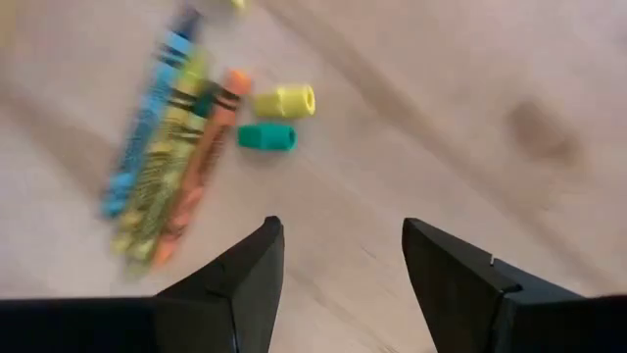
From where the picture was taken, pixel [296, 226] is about 14.0 cm away.
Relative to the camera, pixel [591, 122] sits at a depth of 12.7 cm.
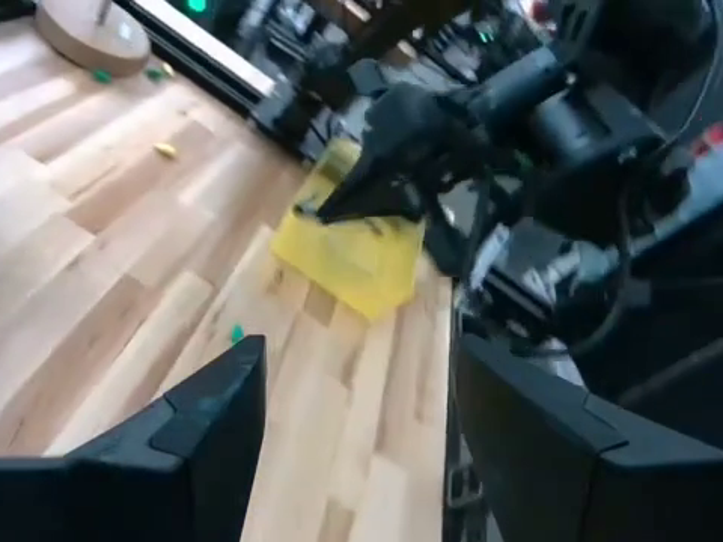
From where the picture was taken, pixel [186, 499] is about 5.6 cm away.
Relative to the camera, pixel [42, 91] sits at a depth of 54.4 cm.
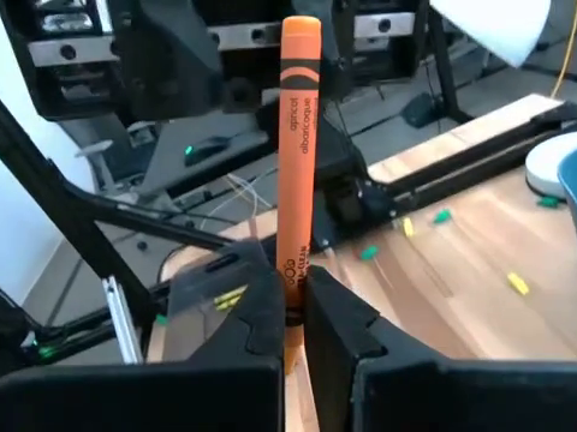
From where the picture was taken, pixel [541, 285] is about 42.3 cm away.
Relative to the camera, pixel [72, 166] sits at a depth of 265.8 cm.
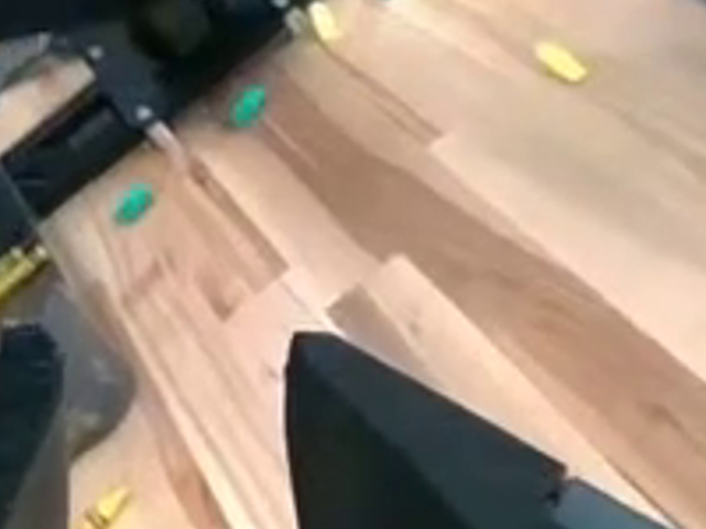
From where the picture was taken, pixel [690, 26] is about 55.6 cm away.
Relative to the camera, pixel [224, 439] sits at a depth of 52.6 cm.
